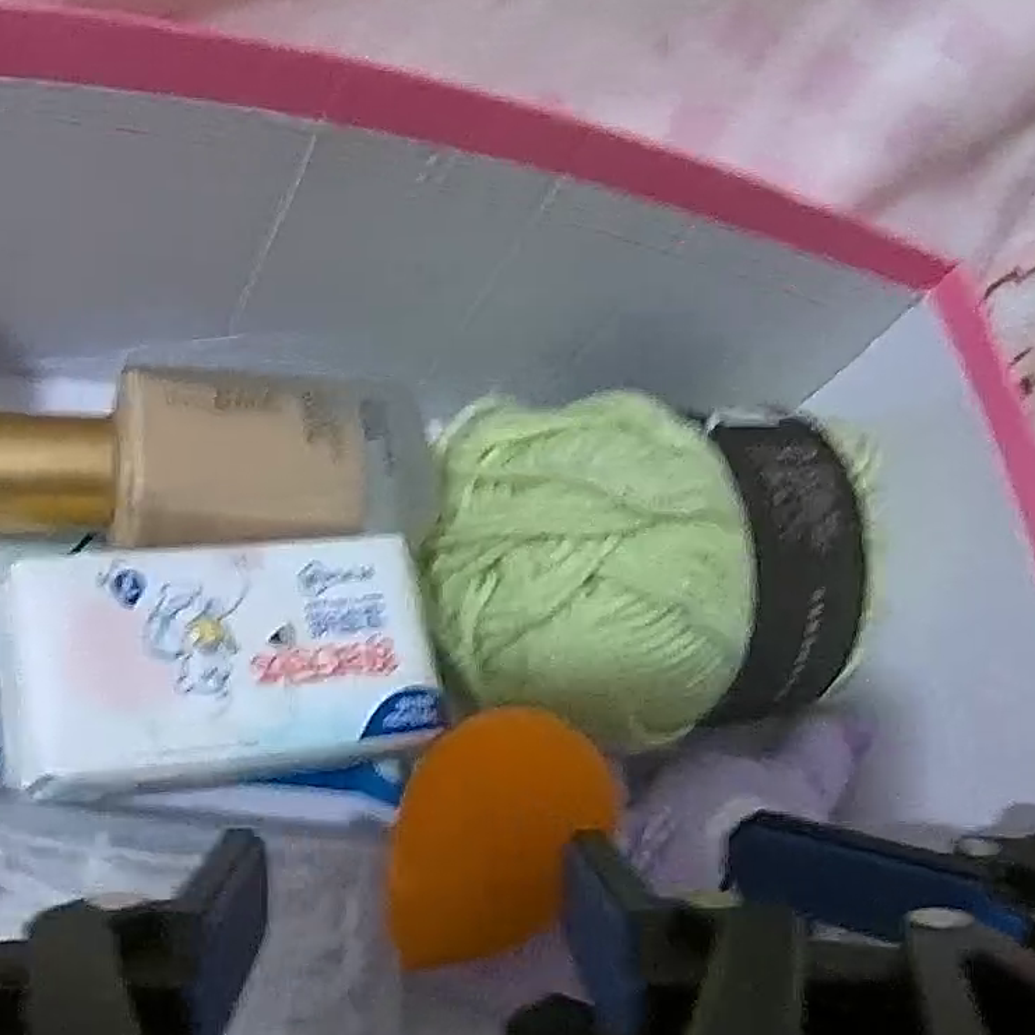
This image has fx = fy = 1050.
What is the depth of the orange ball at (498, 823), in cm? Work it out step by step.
Real size ~ 5.3 cm
Opposite edges: (406, 967), (563, 722)
Size in the image = sqrt((563 - 406)**2 + (967 - 722)**2) = 291 px
Depth = focal length * real size / size in the image = 1050 * 5.3 / 291 = 19.1 cm
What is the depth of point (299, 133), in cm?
17.6
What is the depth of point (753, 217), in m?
0.208
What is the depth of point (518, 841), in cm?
18.2
